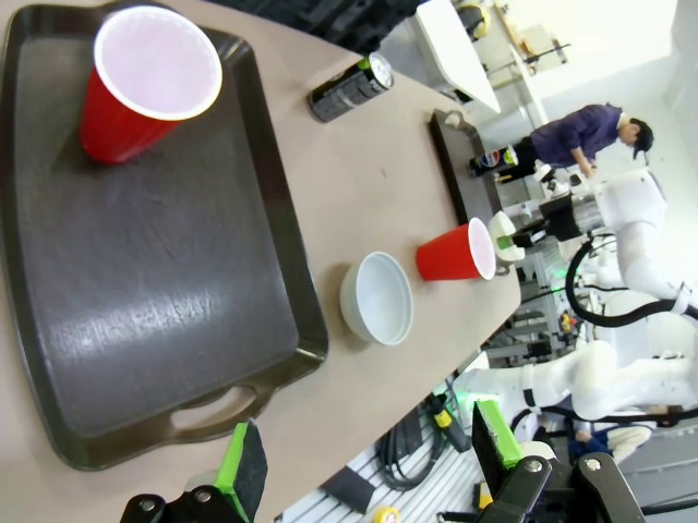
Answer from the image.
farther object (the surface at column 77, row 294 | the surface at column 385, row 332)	the surface at column 385, row 332
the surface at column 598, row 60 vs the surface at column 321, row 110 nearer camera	the surface at column 321, row 110
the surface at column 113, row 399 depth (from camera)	24.9 cm
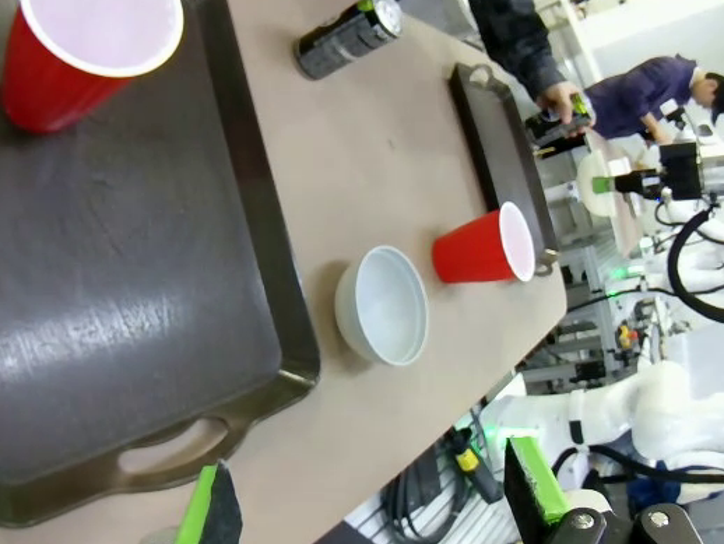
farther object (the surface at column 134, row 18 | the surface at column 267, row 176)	the surface at column 267, row 176
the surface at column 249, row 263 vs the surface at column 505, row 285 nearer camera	the surface at column 249, row 263
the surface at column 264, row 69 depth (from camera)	45.9 cm
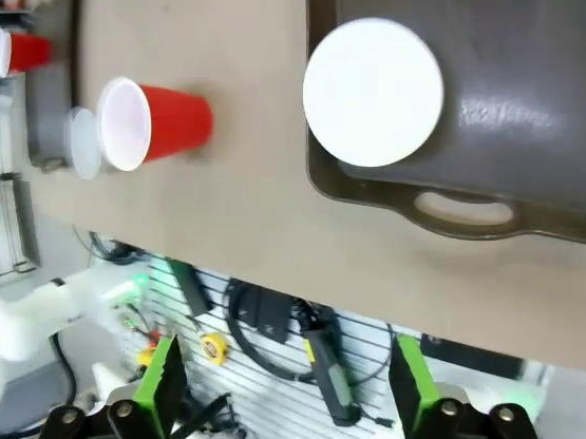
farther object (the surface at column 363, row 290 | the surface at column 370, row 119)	the surface at column 363, row 290
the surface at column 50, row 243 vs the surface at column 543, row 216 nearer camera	the surface at column 543, row 216
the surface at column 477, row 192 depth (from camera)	30.0 cm
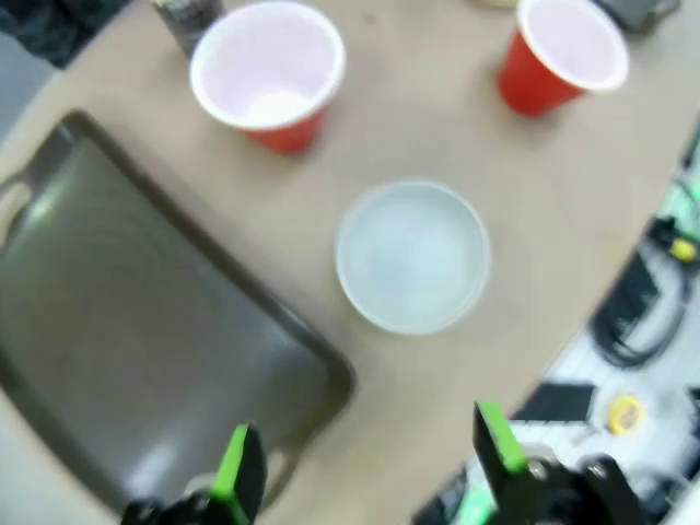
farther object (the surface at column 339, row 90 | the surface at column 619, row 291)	the surface at column 619, row 291
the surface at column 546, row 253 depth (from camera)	33.2 cm
